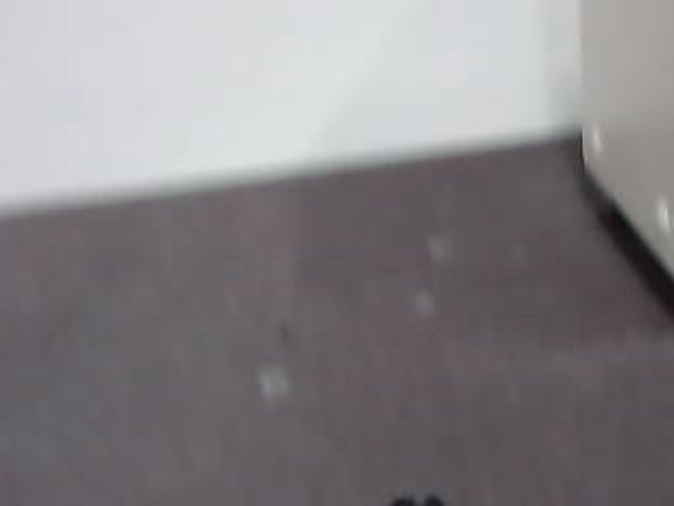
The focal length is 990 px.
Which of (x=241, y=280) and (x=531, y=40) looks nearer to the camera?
(x=241, y=280)

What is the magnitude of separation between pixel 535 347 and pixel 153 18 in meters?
0.425

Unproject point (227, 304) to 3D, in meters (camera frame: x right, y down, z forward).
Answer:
(-0.063, 0.030, 0.580)

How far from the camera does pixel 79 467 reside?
0.445 metres

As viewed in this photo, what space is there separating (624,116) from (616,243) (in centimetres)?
9.1

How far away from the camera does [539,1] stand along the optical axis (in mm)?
760

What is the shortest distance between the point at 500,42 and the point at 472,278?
279mm

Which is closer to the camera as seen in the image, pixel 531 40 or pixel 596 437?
pixel 596 437

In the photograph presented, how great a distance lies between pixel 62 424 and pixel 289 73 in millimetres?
381

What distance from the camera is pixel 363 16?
30.04 inches

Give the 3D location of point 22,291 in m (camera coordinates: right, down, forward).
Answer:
(-0.196, 0.025, 0.642)

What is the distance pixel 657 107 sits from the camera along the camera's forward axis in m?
0.461

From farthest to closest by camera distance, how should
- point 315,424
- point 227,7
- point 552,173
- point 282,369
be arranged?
point 227,7 > point 552,173 > point 282,369 > point 315,424

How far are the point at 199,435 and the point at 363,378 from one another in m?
0.082

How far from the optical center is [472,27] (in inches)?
30.20

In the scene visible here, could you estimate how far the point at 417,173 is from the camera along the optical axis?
0.737 metres

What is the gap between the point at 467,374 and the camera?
18.39 inches

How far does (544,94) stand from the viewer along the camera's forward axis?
79.1 centimetres

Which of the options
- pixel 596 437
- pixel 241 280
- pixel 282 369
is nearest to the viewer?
pixel 596 437

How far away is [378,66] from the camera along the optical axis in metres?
0.779

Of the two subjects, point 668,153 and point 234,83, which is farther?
point 234,83

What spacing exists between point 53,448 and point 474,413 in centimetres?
19.5

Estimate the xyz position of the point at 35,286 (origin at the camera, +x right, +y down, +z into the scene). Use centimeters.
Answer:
(-19.0, 2.2, 64.6)
